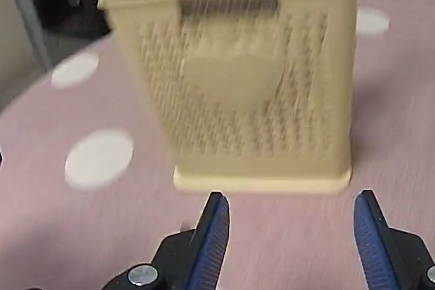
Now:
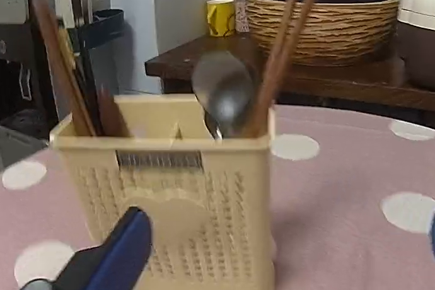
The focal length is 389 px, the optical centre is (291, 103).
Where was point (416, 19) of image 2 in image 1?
out of view
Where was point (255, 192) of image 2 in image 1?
[340, 41]
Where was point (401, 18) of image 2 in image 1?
out of view
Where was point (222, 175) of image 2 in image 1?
[304, 17]
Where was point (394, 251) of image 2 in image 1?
out of view
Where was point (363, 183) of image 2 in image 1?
out of view
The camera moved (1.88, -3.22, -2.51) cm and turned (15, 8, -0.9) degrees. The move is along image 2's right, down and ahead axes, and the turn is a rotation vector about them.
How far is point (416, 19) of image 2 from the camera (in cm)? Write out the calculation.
In image 1: out of view, so can't triangulate
Depth by eye ≈ 67.8 cm
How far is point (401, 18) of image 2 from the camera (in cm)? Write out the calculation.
In image 1: out of view, so can't triangulate
Depth by eye ≈ 71.8 cm
